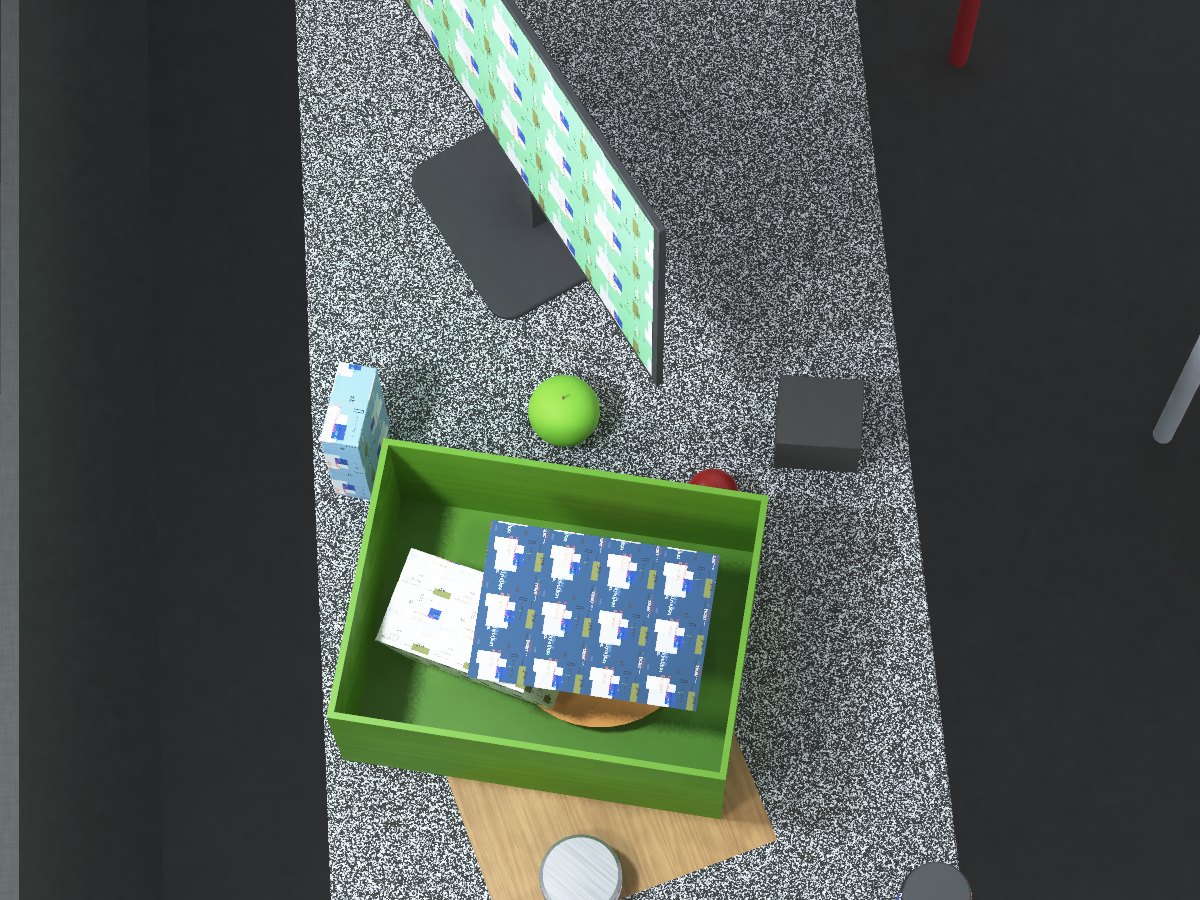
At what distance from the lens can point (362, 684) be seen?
9.663 ft

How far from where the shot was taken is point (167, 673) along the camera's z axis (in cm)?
382.6

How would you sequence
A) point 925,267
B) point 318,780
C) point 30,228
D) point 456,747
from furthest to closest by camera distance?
point 925,267 > point 318,780 > point 30,228 > point 456,747

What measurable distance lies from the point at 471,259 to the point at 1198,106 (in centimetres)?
145.4

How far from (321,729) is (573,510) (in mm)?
950

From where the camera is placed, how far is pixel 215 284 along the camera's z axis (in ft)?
13.220

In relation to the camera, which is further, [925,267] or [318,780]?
[925,267]

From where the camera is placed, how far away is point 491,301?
122.13 inches

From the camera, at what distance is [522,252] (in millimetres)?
3123

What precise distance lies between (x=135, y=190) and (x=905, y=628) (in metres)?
1.476

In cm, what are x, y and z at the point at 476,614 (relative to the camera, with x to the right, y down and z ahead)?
(-12.6, 16.8, 285.2)

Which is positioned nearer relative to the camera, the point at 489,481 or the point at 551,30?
the point at 489,481

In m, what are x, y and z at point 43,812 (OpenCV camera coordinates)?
(-0.585, 0.381, 2.937)

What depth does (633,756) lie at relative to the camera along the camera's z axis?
9.599 feet

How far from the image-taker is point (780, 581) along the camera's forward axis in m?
2.994

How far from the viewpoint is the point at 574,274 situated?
10.211 ft

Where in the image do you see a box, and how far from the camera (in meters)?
(354,430), 2.882 meters

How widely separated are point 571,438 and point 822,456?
10.63 inches

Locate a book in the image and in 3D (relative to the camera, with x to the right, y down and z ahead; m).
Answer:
[593, 615], at (-0.007, 0.167, 2.819)
